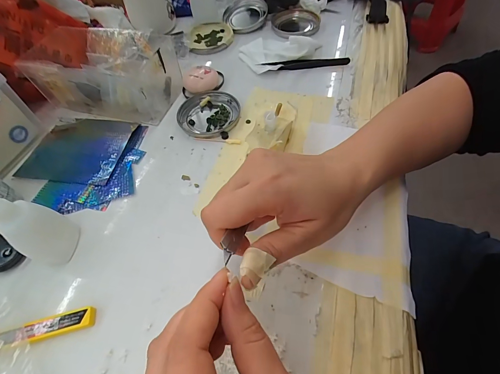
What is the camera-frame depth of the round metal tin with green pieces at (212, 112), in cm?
35.0
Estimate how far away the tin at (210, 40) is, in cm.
45.2
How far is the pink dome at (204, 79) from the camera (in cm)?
37.5
